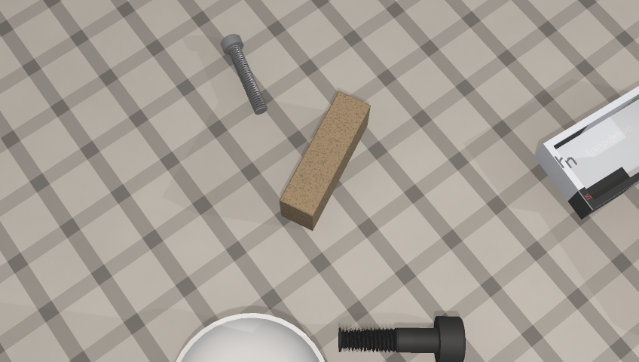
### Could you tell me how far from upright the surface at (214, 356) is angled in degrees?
53

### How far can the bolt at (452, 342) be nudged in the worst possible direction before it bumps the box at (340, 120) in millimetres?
70

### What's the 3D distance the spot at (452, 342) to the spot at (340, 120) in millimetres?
161

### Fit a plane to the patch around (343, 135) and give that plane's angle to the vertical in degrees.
90

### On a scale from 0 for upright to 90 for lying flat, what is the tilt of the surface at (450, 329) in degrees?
72

